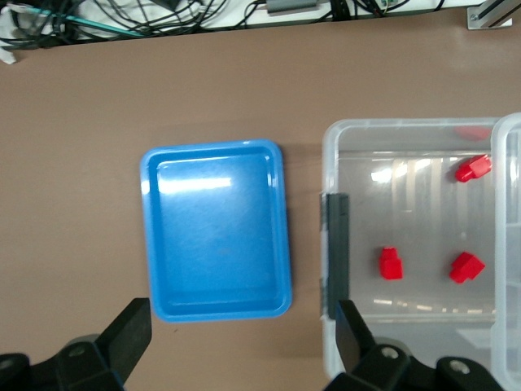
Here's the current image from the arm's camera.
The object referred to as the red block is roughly 6.0cm long.
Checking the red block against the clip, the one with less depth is the clip.
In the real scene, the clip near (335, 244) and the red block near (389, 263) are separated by 19.3cm, point to point.
